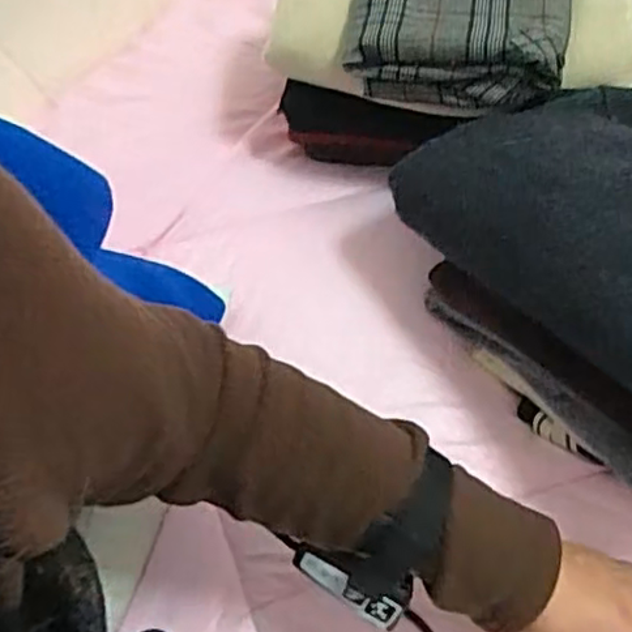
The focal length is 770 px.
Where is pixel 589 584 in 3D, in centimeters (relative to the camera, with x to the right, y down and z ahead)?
(15.7, 15.0, 44.8)

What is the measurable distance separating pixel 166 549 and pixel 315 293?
0.23 meters

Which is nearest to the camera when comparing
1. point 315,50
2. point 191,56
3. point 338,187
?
point 315,50

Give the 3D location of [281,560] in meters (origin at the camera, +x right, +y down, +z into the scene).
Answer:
(-0.020, 0.161, 0.559)

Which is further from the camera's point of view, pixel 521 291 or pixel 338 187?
pixel 338 187

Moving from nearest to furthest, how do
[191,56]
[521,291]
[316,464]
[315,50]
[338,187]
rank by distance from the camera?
[316,464] < [521,291] < [315,50] < [338,187] < [191,56]

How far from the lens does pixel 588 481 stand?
0.57 metres

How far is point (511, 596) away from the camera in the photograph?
1.432 feet

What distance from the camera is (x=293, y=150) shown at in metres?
0.80

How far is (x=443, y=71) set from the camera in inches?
24.06

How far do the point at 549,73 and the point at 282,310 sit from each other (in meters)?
0.30

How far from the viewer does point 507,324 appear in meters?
0.54

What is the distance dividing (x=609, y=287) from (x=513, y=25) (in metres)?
0.26

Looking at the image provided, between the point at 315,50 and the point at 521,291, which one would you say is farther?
the point at 315,50

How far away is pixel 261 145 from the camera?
0.81 meters

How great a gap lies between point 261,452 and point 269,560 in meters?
0.17

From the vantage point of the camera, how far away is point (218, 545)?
0.57 m

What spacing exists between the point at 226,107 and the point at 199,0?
0.725 feet

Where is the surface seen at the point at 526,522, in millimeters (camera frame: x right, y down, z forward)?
(121, 115, 448)

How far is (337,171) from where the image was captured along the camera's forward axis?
79.5 cm

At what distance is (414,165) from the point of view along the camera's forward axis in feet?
1.94

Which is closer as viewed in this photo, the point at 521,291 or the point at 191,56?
the point at 521,291

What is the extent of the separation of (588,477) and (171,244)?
41.3 cm
